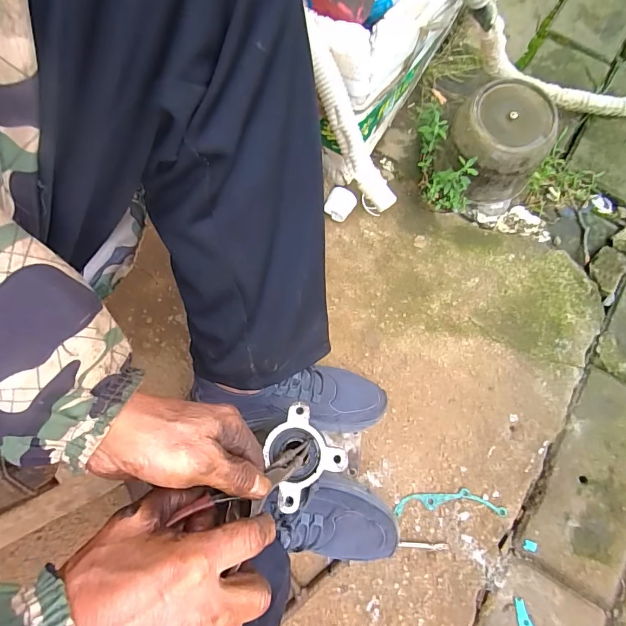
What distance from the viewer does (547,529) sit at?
56.6 centimetres

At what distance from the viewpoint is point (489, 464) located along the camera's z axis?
1.914ft

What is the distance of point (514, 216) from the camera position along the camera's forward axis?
69.5 cm

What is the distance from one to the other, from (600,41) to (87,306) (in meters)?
1.017

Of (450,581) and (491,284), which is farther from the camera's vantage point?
(491,284)

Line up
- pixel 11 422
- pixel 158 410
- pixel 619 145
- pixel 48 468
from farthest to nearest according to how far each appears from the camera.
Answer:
pixel 619 145 → pixel 48 468 → pixel 158 410 → pixel 11 422

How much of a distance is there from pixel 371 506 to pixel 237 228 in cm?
37.0

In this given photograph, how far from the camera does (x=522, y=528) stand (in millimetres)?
566

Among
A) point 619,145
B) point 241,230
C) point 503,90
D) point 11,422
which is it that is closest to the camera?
point 11,422

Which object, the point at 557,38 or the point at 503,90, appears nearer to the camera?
the point at 503,90

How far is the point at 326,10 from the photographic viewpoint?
1.425ft

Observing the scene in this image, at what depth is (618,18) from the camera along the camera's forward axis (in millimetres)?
791

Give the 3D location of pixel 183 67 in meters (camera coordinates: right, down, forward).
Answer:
(-0.067, -0.126, 0.209)

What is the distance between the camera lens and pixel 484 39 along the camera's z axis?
1.780 ft

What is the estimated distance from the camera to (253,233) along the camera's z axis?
33.1cm

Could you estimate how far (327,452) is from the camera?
0.333 metres

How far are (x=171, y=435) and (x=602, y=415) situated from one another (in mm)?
629

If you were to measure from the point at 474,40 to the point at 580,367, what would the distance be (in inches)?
25.86

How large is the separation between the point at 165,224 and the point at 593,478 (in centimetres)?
65.8

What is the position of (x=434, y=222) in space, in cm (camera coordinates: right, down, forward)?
(20.6, -15.3, 68.6)

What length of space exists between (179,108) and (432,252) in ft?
1.719

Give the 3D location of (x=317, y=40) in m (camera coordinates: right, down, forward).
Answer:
(0.005, -0.299, 0.445)

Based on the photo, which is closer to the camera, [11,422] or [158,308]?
[11,422]
